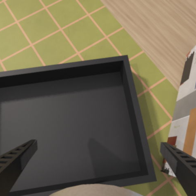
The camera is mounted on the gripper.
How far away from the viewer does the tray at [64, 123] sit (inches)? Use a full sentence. Measured from the camera, the tray at [64, 123] is 9.1 in away.
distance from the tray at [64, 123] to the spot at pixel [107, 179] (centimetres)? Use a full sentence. Between the tray at [64, 123] and the spot at pixel [107, 179], the distance is 9.3 cm.
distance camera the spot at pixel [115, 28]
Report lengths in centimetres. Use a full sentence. From where the picture was taken, the spot at pixel [115, 28] is about 28.2 cm away.
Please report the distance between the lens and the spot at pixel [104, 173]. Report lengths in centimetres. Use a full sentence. The estimated depth of the spot at pixel [104, 173] from the camera is 21.3 cm.
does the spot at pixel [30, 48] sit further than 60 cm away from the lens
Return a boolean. False
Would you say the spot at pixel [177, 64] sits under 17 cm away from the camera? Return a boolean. False
